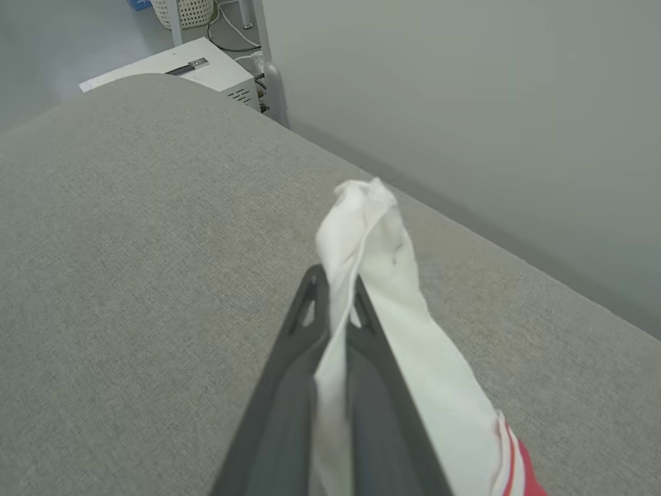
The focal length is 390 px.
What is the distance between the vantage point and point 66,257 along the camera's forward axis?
0.322 metres

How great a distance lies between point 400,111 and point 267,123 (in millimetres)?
205

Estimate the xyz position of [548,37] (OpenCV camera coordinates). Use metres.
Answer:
(0.201, -0.194, 0.352)

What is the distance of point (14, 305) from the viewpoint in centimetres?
29.8

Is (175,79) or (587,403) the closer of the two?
(587,403)

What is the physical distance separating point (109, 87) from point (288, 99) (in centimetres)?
33.3

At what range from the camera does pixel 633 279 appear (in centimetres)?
44.5

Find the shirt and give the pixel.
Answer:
(437, 409)

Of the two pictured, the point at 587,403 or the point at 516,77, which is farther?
the point at 516,77

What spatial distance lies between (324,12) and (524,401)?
0.535 meters

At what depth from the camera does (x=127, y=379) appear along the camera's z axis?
258mm

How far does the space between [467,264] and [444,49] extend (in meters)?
0.270

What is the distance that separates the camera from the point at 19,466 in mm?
232

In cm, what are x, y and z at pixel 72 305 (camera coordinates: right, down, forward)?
(-20.2, 4.5, 29.4)

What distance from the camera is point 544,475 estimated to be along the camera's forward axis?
22.3cm

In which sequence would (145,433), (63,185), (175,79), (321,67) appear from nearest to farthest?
(145,433)
(63,185)
(175,79)
(321,67)

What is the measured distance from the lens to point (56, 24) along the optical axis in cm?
146.7

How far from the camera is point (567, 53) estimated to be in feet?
1.152
